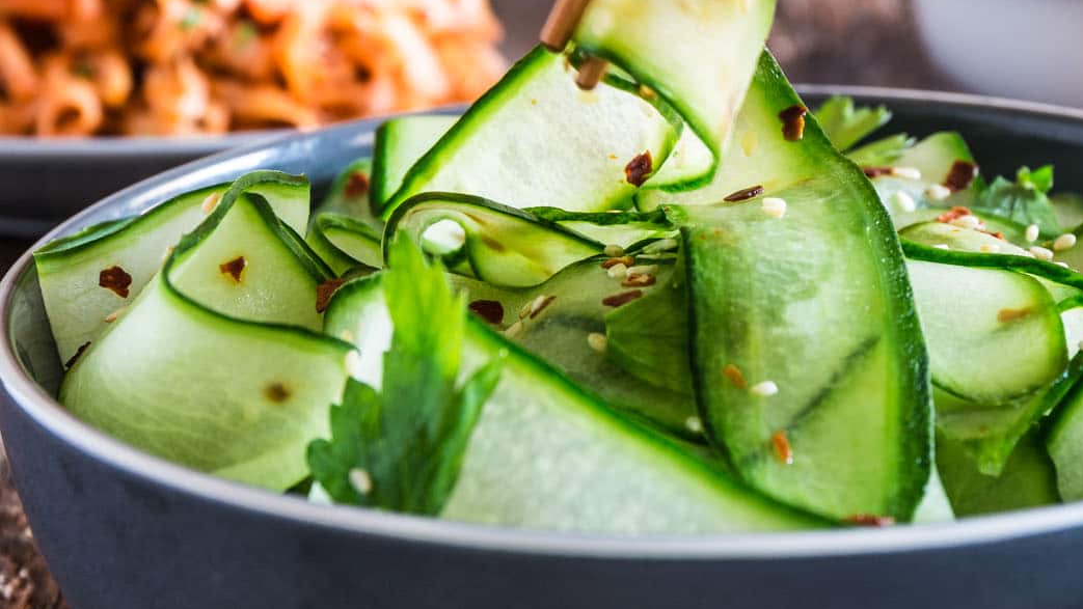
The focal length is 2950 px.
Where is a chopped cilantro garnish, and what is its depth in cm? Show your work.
Position in the image: (406, 399)
Edge pixels: (381, 507), (440, 268)
Span in pixels = √((440 − 381)² + (507 − 268)²) = 246 px
Physical span ≈ 3.3 cm
Depth = focal length × physical span ÷ span in pixels = 2950 × 3.3 ÷ 246 = 39.6 cm
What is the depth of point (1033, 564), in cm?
38.3
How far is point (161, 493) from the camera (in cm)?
39.2
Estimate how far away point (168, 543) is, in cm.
39.4
